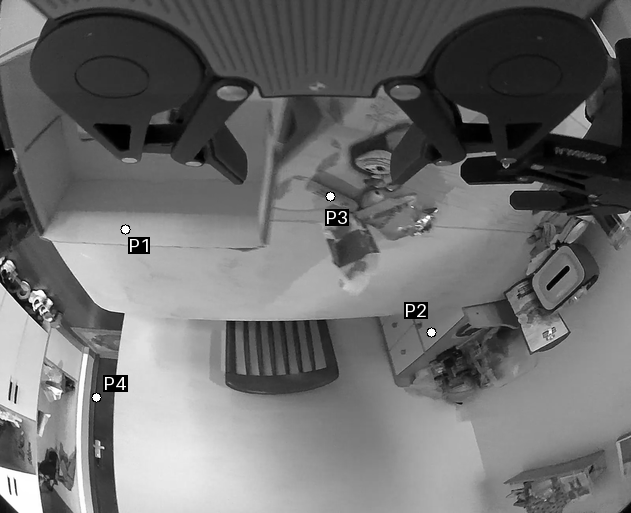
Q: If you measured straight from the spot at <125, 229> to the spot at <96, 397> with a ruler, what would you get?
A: 2987 mm
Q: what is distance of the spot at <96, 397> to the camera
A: 2005 mm
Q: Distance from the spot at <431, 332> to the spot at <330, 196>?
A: 784 mm
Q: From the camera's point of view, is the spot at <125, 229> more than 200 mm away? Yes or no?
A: yes
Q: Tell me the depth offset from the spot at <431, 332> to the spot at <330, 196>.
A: -579 mm
